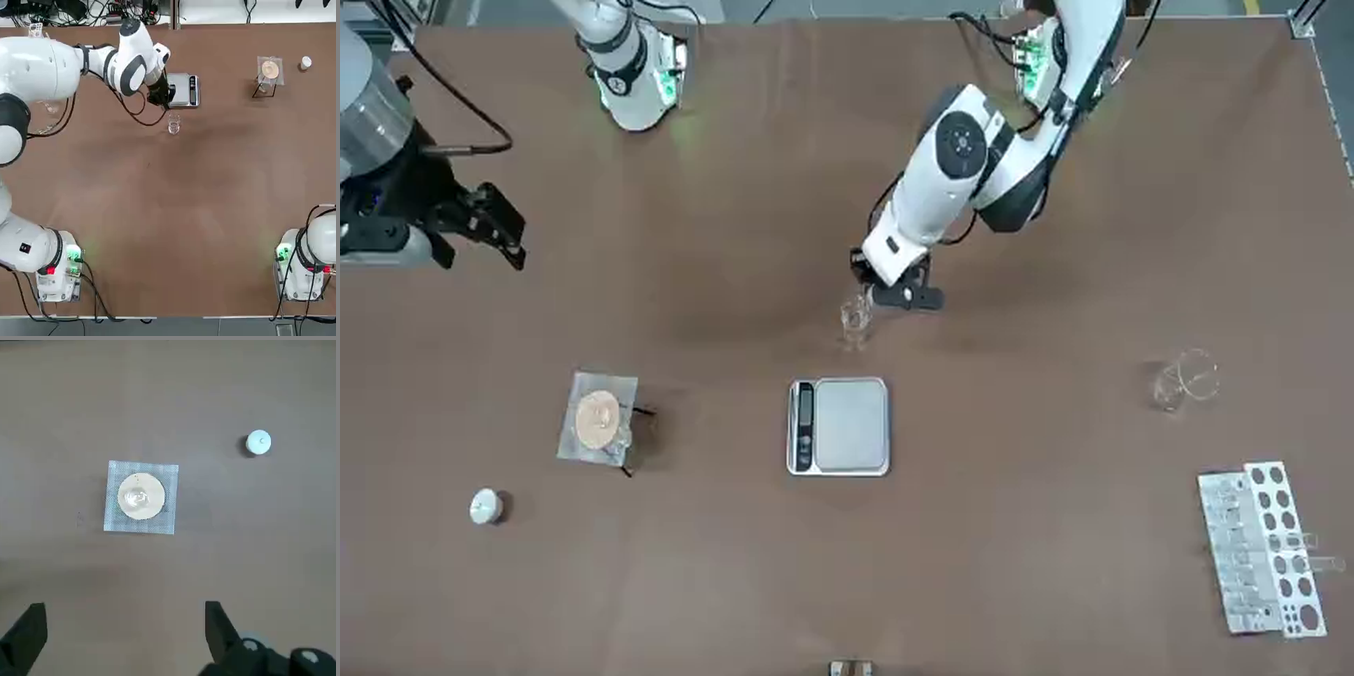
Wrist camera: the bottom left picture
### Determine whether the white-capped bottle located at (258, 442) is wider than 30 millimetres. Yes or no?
Yes

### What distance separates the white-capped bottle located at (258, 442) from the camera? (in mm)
About 572 millimetres

